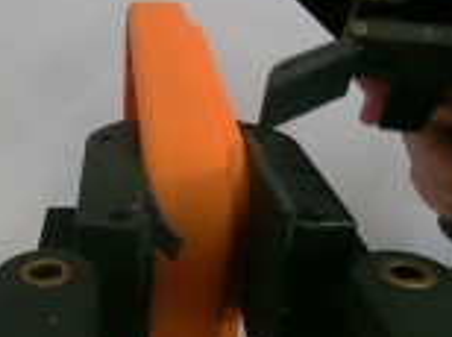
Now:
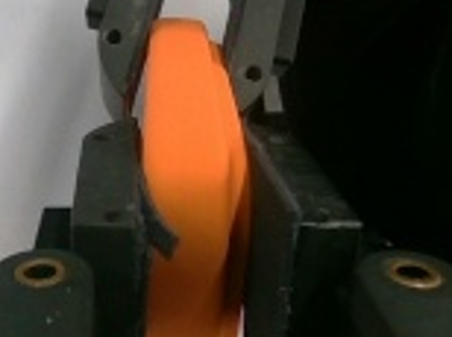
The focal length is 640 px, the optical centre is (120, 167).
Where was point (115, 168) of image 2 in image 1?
on the gripper
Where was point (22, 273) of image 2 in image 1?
on the gripper
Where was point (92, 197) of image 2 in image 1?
on the gripper
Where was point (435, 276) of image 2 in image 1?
on the gripper
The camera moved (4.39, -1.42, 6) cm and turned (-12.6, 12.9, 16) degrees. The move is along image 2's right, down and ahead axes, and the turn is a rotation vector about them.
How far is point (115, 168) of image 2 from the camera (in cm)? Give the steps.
Same point in image 1: it moves with the camera, so can't triangulate
Depth ≈ 9.2 cm
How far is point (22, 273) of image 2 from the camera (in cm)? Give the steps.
Same point in image 1: it moves with the camera, so can't triangulate
Depth ≈ 7.3 cm
